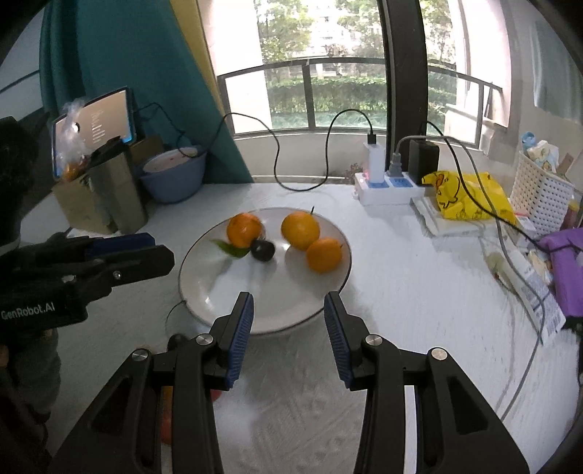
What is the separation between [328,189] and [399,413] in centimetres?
36.1

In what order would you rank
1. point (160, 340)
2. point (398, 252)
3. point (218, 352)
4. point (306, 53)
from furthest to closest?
point (306, 53) > point (398, 252) > point (160, 340) > point (218, 352)

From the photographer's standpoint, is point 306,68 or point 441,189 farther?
point 306,68

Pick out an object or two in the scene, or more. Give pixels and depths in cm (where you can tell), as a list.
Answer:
- power strip (390,186): 30.7 cm
- dark plum (263,250): 23.4 cm
- white basket (543,190)
- yellow bag (466,197): 21.0 cm
- white plate (204,292): 21.5 cm

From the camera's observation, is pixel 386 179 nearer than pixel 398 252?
No

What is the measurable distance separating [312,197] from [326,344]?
0.810ft

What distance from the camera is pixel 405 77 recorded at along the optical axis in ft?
0.899

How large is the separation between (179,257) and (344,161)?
1.676 metres

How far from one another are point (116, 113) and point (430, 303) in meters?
0.676

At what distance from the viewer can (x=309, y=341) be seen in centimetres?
17.3

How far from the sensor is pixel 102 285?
8.2cm

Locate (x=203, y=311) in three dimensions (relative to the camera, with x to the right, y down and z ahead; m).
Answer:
(-0.077, 0.066, 0.184)

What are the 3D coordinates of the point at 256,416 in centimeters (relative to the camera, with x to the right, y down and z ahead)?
(-2.4, 13.1, 12.5)

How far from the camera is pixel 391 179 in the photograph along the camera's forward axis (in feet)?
1.071

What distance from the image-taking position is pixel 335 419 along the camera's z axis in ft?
0.387

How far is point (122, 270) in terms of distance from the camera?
0.093m

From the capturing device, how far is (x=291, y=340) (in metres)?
0.176

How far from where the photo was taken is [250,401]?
5.34 inches
